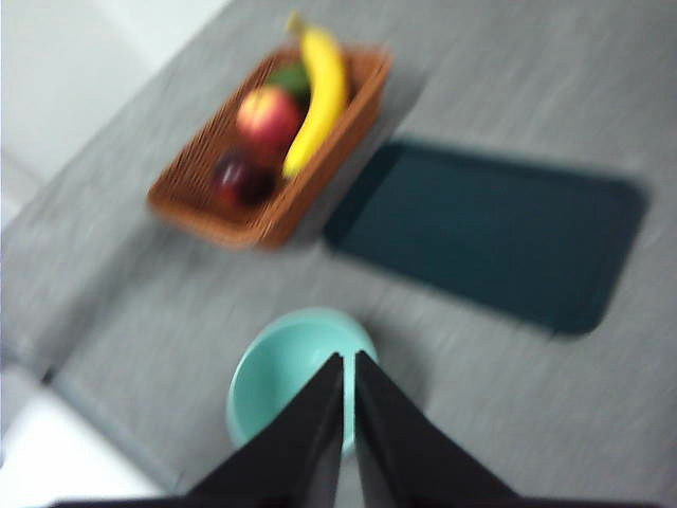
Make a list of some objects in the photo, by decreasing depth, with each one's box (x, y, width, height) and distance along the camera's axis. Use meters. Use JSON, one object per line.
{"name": "green avocado", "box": [266, 61, 45, 46], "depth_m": 0.569}
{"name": "brown wicker basket", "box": [148, 48, 243, 200], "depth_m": 0.567}
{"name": "yellow banana", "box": [283, 12, 65, 166], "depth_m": 0.547}
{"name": "red apple", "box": [237, 85, 67, 75], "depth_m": 0.536}
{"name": "red apple", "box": [213, 150, 63, 56], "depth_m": 0.501}
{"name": "turquoise bowl", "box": [226, 308, 151, 146], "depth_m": 0.404}
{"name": "black tray", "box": [325, 142, 321, 191], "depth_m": 0.403}

